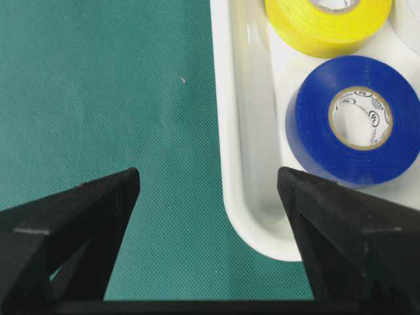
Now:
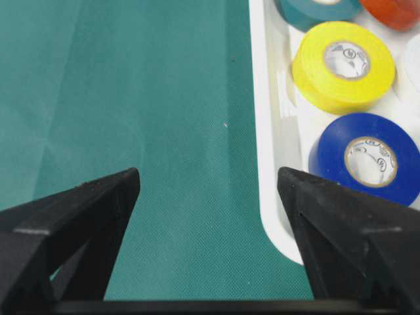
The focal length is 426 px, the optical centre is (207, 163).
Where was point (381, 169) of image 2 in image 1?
[373, 124]
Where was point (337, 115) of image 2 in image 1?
[321, 60]
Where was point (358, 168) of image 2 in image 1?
[345, 124]
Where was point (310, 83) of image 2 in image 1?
[286, 20]
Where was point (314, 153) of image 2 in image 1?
[292, 111]
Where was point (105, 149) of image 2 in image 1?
[34, 121]
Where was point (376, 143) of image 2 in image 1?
[367, 94]
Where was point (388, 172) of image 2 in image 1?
[382, 129]
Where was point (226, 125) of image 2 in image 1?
[184, 80]
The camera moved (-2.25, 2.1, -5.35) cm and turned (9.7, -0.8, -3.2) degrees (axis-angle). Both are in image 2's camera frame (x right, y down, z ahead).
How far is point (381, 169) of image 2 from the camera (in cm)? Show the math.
Same point in image 1: (373, 124)
Lens distortion: small
Without the rotation = (373, 124) rotated by (-9.7, 0.8, 3.2) degrees = (380, 206)
Disparity in y = 206 - 169 = 37 px
Pixels from centre = 206 - 163 = 43 px
Depth = (focal length * move down - pixels from centre * move ahead) / disparity = (426 * 2.1 - 43 * (-5.35)) / 37 = (894.6 - (-230.05)) / 37 = 1124.65 / 37 = 30.4 cm
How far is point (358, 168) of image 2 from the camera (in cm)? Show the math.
Same point in image 1: (345, 124)
Lens distortion: small
Without the rotation = (345, 124) rotated by (-9.7, 0.8, 3.2) degrees = (352, 204)
Disparity in y = 204 - 168 = 36 px
Pixels from centre = 204 - 163 = 41 px
Depth = (focal length * move down - pixels from centre * move ahead) / disparity = (426 * 2.1 - 41 * (-5.35)) / 36 = (894.6 - (-219.35)) / 36 = 1113.95 / 36 = 30.9 cm
